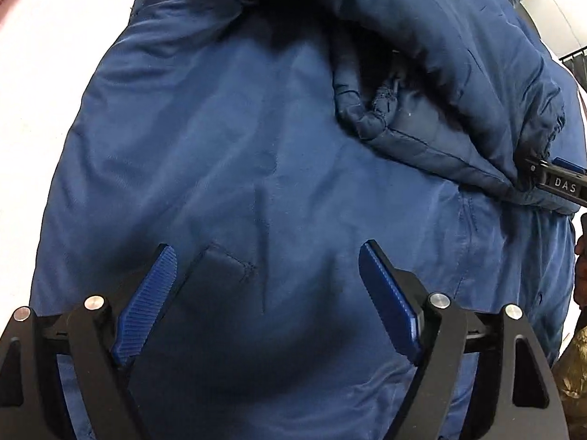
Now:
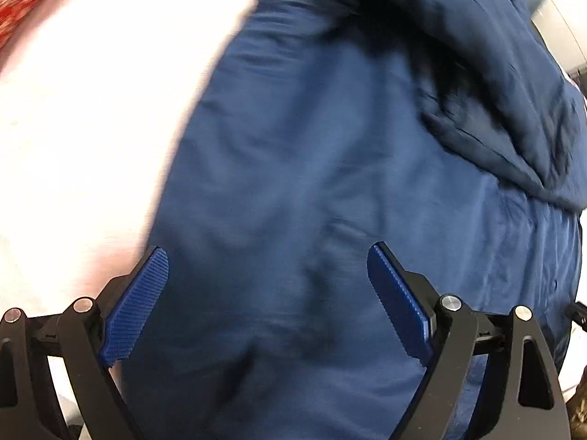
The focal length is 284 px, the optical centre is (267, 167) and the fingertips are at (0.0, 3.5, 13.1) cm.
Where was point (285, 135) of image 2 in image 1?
[148, 155]
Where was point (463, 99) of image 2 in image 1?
[398, 93]
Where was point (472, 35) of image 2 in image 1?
[399, 13]
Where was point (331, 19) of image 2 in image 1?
[218, 15]
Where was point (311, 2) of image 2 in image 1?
[187, 0]
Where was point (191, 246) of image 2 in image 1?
[65, 273]
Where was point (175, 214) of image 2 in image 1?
[51, 243]
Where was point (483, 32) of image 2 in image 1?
[416, 9]
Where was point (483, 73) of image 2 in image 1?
[419, 59]
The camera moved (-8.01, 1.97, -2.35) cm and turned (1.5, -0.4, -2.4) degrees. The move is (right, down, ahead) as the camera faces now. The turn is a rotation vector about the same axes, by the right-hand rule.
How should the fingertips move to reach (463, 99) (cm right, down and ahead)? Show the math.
Same point in image 1: (398, 93)
Lens distortion: too large to triangulate
Depth by eye ~ 18.3 cm
Right of the camera ~ 15.7 cm
Down from the camera ~ -5.5 cm
Offset = (right, down, depth) - fingertips = (15.7, -5.5, 18.3) - (0.0, 3.5, 13.1) = (15.7, -9.0, 5.2) cm
If I closed now, would that point be between the fingertips? no
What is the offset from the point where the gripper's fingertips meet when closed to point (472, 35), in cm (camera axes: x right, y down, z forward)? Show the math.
Same point in image 1: (399, 13)
Lens distortion: too large to triangulate
Depth by eye ~ 14.9 cm
Right of the camera ~ 14.9 cm
Down from the camera ~ -9.6 cm
Offset = (right, down, depth) - fingertips = (14.9, -9.6, 14.9) - (0.0, 3.5, 13.1) = (14.9, -13.1, 1.8) cm
If I closed now, would that point be between the fingertips? no
